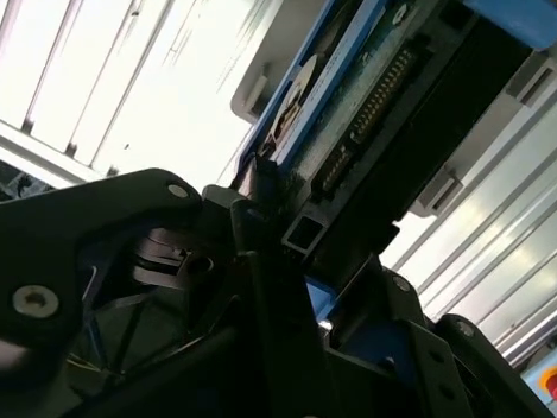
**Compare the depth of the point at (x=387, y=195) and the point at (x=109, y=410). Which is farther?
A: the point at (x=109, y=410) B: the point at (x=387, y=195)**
B

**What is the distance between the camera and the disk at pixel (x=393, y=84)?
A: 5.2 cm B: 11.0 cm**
B

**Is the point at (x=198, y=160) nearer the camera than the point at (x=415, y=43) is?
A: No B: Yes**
A

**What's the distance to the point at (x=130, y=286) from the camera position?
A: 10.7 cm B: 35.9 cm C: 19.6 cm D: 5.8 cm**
A

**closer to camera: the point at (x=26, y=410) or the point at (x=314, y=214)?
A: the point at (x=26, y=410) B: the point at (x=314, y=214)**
A

